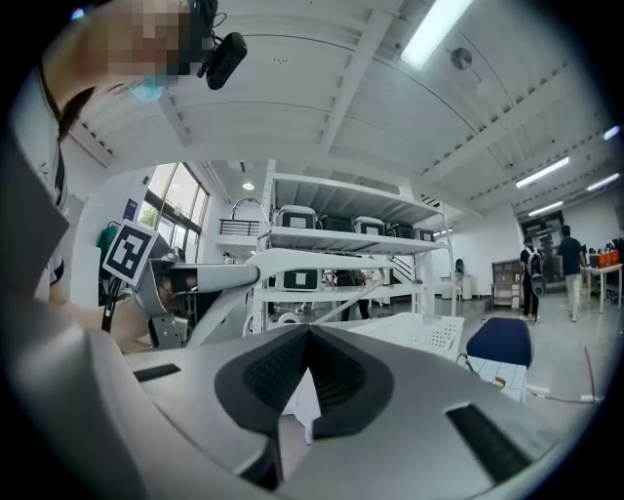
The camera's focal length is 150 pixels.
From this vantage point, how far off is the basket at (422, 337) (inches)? 16.6 inches or so.
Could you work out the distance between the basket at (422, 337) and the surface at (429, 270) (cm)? Just about 162.6 centimeters.
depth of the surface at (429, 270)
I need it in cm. 160.3 centimeters.
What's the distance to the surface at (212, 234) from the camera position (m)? Roughly 5.633 meters.
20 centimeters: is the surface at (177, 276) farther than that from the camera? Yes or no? No.
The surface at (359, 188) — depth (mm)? 1098 millimeters or so.
